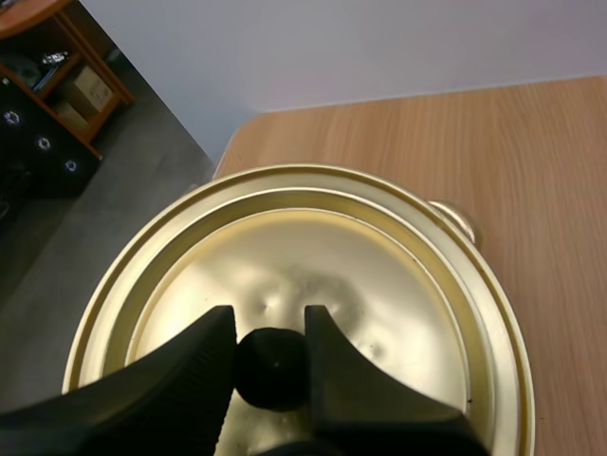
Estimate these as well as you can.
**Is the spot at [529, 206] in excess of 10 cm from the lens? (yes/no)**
Yes.

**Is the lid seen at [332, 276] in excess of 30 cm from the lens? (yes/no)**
No.

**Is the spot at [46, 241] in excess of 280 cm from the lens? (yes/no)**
No.

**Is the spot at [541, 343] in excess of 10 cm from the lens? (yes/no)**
Yes.

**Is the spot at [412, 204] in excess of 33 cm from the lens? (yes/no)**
No.

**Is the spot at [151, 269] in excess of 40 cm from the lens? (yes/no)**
No.

